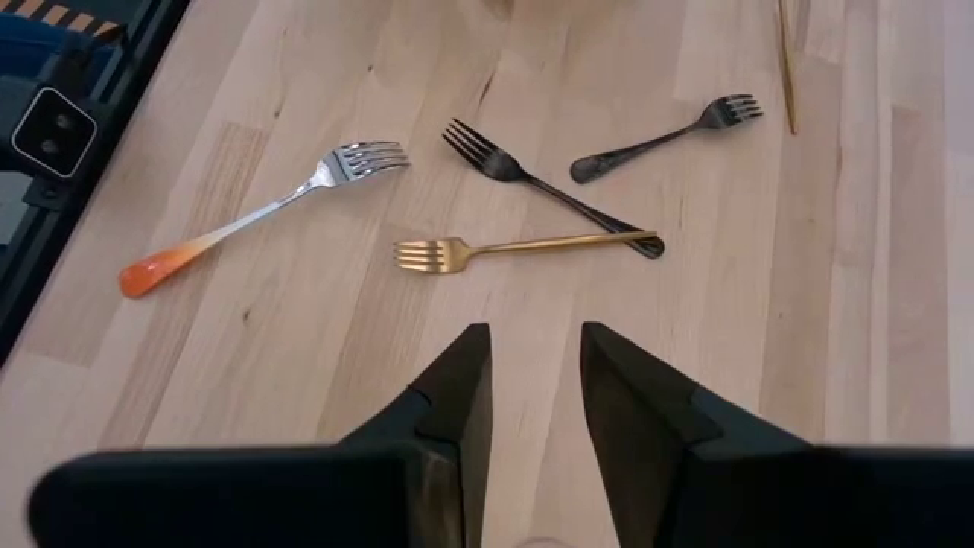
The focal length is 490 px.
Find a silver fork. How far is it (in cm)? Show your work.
Pixel: (356, 160)
Edges: (118, 280), (397, 144)
Size in the image = sqrt((397 - 118)**2 + (280 - 144)**2) = 310 px
Real size ~ 19.8 cm
Distance from the camera = focal length * real size / size in the image = 490 * 19.8 / 310 = 31.3 cm
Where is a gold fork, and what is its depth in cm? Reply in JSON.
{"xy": [428, 256], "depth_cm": 33.5}
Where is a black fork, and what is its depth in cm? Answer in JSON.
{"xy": [732, 108], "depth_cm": 38.4}
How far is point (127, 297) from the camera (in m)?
0.310
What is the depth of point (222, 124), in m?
0.347
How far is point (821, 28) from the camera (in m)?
0.430
